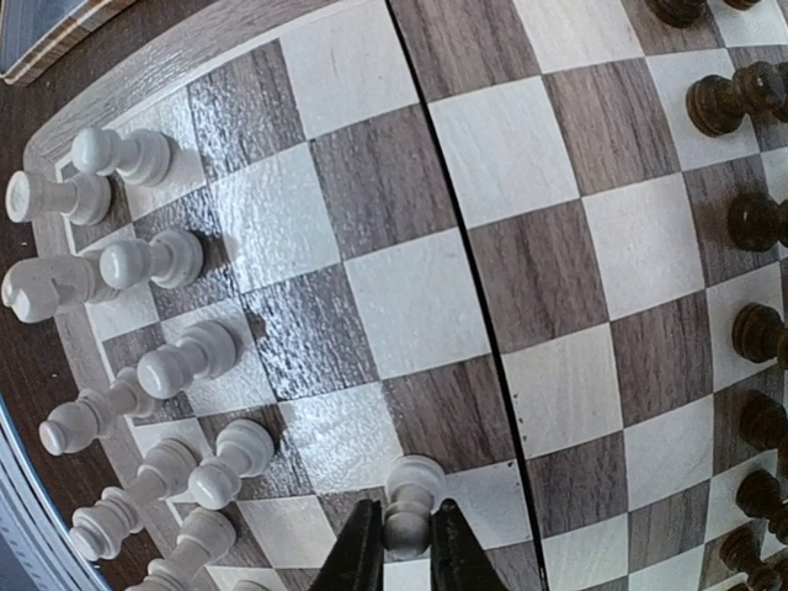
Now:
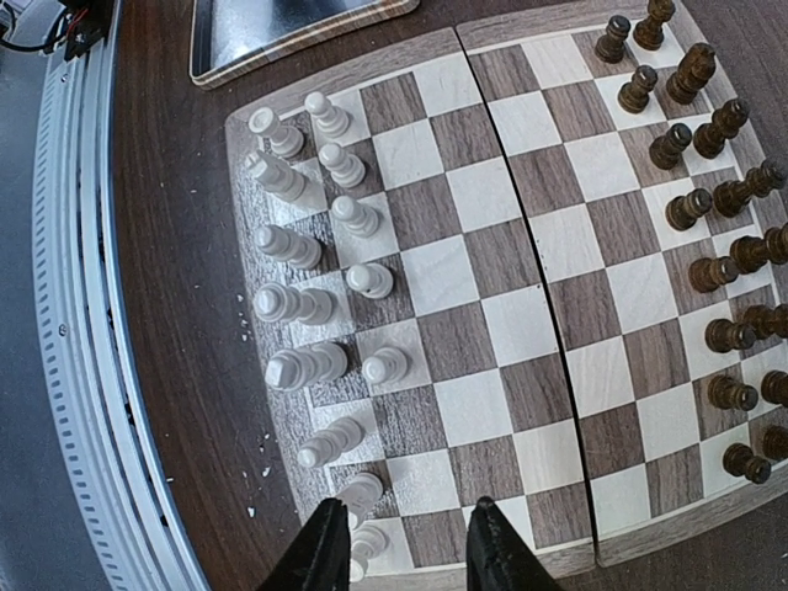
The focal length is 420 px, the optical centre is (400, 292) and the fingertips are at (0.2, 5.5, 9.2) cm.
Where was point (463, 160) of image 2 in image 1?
[378, 235]
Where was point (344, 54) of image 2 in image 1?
[189, 4]
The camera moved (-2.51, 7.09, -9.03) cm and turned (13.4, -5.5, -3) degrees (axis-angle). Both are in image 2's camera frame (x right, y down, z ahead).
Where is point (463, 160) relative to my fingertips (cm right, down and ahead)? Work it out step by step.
Same point in image 1: (378, 235)
Lens distortion: small
Without the rotation = (378, 235) rotated by (-13.4, 5.5, 3) degrees = (419, 334)
Disparity in y = 334 − 160 = 174 px
Pixels from centre = 334 − 292 = 42 px
Depth = (focal length × move down − pixels from centre × move ahead) / disparity = (420 × 7.09 − 42 × (-9.03)) / 174 = (2977.8 − (-379.26)) / 174 = 3357.06 / 174 = 19.3 cm
Right of the camera ≈ 3.0 cm
Down from the camera ≈ -6.3 cm
Offset = (right, down, depth) − fingertips = (3.0, -6.3, 19.3) − (0.2, 5.5, 9.2) = (2.8, -11.8, 10.1) cm
Would closing now pinch that exact spot? no
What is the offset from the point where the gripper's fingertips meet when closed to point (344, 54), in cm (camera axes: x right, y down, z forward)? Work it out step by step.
Same point in image 1: (189, 4)
Lens distortion: too large to triangulate
Estimated depth ≈ 23.5 cm
Right of the camera ≈ -3.6 cm
Down from the camera ≈ -15.1 cm
Offset = (right, down, depth) − fingertips = (-3.6, -15.1, 23.5) − (0.2, 5.5, 9.2) = (-3.8, -20.6, 14.3) cm
Would closing now pinch that exact spot? no
